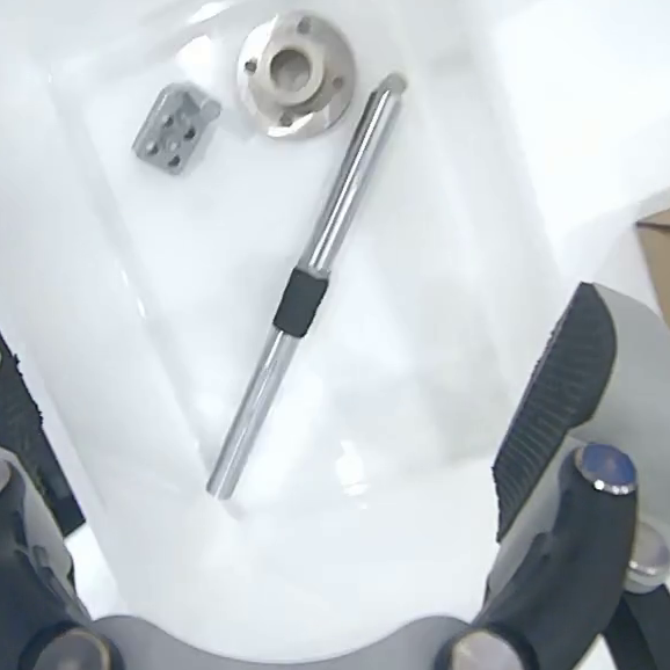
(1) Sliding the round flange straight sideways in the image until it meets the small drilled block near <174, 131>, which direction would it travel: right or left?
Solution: left
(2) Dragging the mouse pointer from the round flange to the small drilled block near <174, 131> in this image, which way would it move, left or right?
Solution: left
